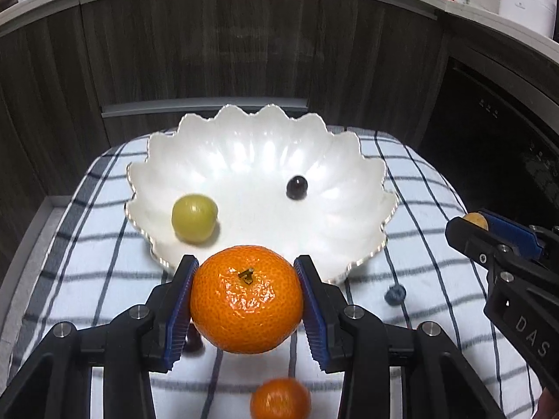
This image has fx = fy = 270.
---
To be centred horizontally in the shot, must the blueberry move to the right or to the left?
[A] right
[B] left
[B] left
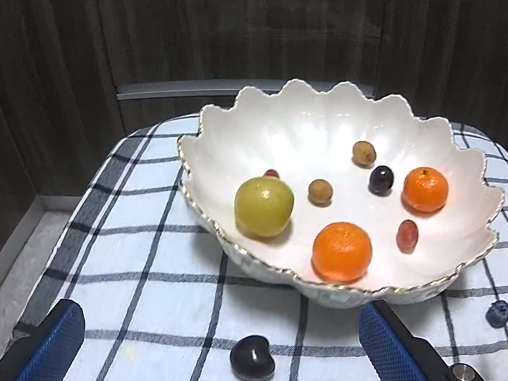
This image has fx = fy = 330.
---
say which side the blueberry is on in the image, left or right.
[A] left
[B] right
[B] right
